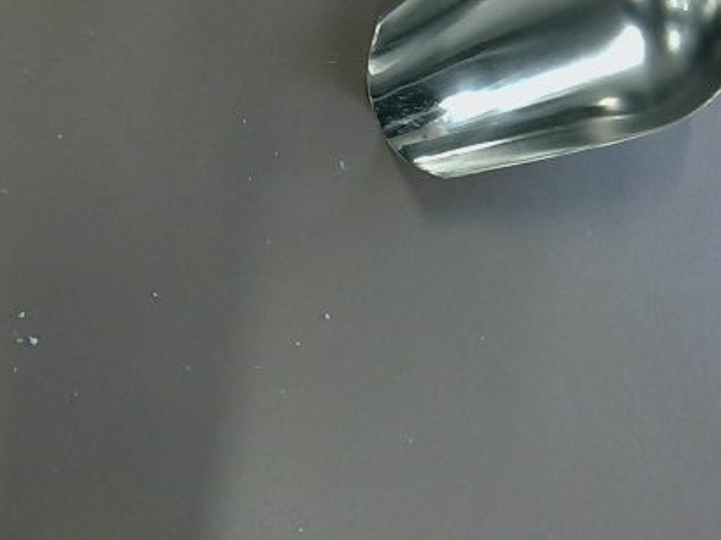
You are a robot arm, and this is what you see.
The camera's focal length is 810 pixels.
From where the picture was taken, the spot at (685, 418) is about 34 centimeters away.
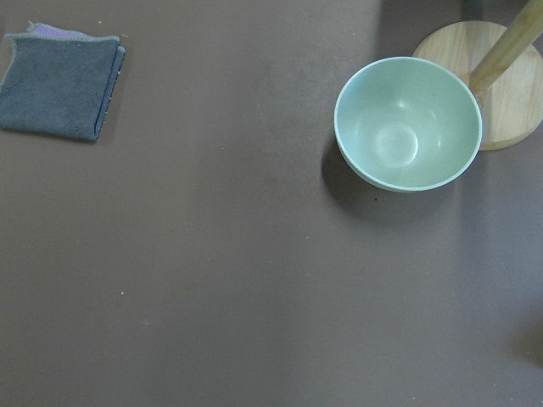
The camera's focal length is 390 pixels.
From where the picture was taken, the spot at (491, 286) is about 38 centimeters away.
